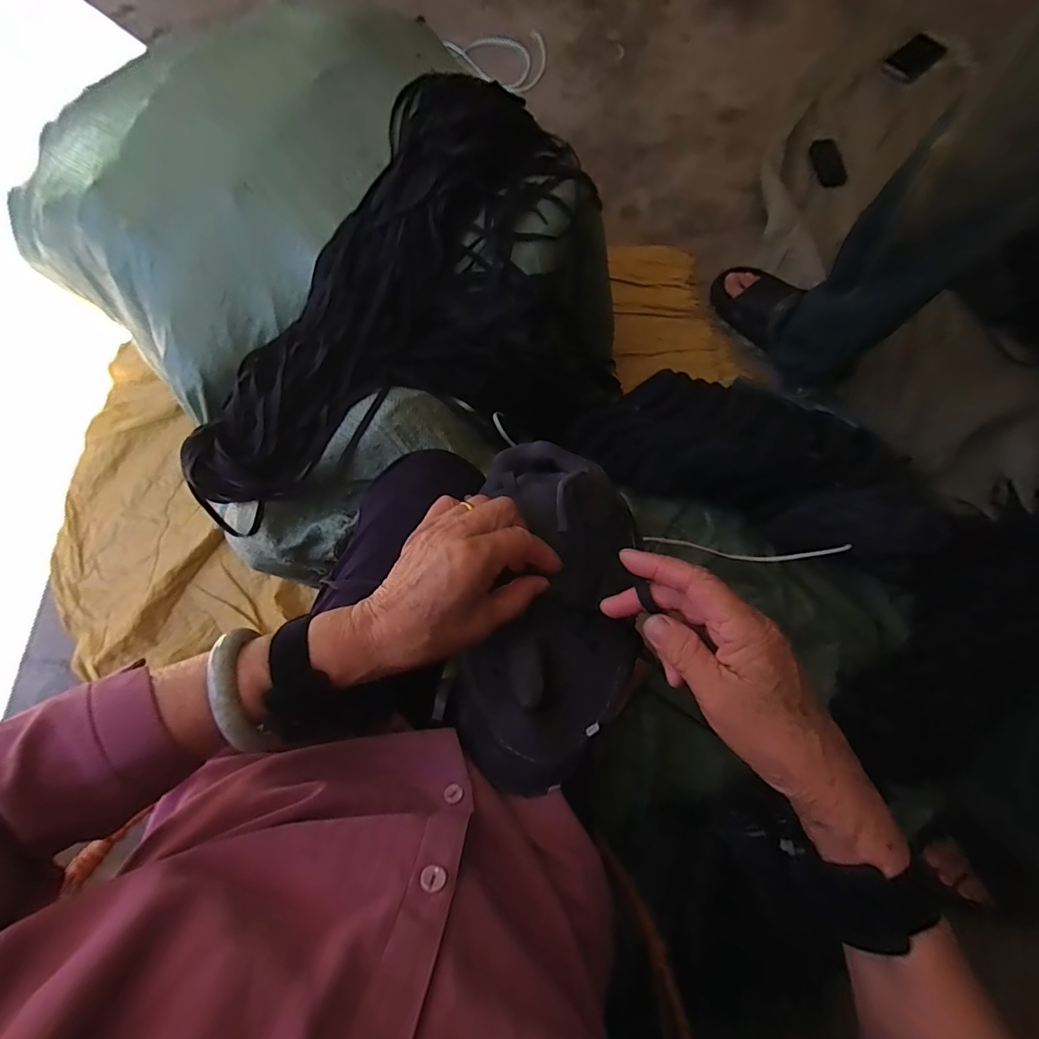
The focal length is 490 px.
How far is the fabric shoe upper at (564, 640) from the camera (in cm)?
38.4
